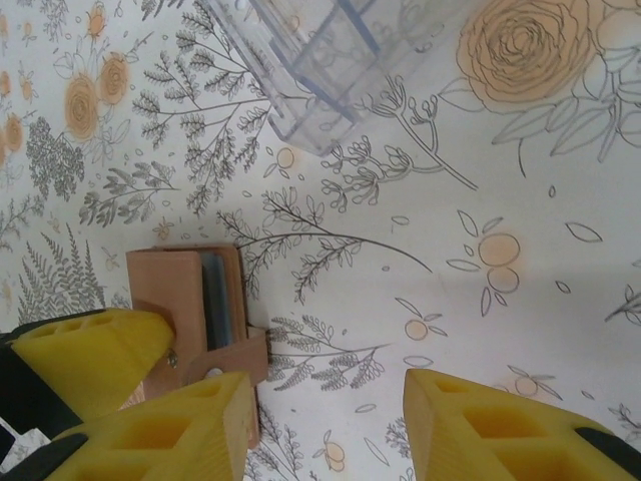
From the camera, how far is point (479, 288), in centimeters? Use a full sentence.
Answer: The range from the camera to point (479, 288) is 13.4 centimeters.
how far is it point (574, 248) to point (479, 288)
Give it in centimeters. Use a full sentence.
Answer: Measured in 3D, the distance from point (574, 248) to point (479, 288) is 3.1 centimeters.
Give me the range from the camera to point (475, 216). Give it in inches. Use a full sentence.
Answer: The depth of point (475, 216) is 5.2 inches.
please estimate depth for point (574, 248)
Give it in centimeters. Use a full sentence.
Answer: The distance between the lens and point (574, 248) is 11.7 centimeters.
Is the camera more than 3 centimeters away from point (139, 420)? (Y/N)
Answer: Y
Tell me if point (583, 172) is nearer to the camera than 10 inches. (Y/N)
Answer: Y
